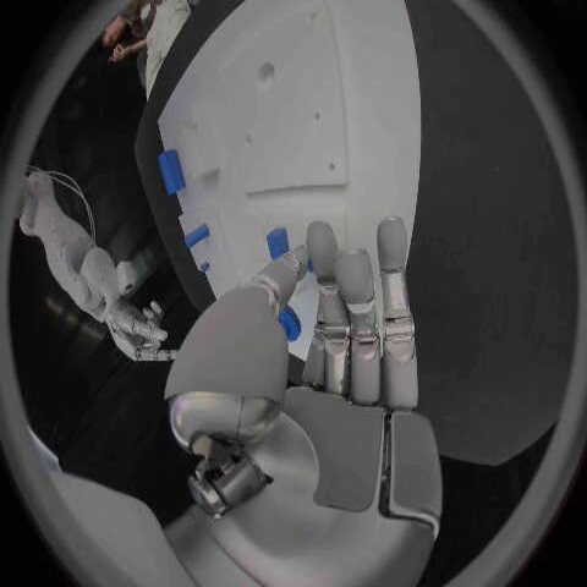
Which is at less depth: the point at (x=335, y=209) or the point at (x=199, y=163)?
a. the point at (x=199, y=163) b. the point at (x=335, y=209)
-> b. the point at (x=335, y=209)
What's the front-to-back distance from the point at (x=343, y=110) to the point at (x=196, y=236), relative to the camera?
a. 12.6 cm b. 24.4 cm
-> a. 12.6 cm
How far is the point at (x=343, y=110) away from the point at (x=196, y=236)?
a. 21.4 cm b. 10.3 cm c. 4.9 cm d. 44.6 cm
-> a. 21.4 cm
